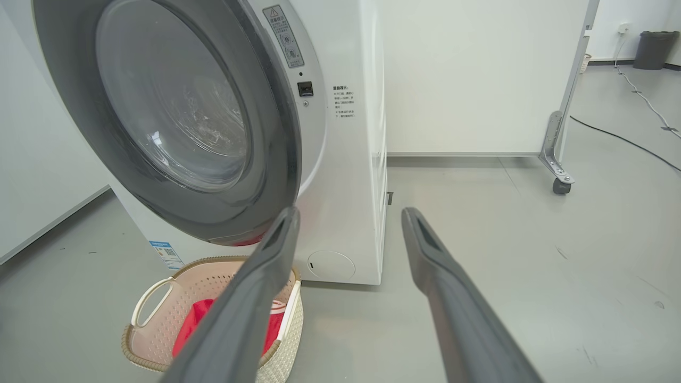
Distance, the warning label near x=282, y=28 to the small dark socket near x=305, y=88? 3.0 inches
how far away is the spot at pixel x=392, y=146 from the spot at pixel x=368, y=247 23.3 inches
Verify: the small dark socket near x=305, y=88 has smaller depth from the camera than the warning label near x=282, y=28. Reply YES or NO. NO
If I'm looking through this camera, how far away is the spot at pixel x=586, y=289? 21.6 inches
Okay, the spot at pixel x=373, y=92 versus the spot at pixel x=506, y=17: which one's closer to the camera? the spot at pixel x=373, y=92
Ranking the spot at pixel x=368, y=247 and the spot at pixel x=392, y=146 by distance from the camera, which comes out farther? the spot at pixel x=392, y=146
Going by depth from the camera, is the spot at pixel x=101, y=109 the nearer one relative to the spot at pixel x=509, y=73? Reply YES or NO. YES
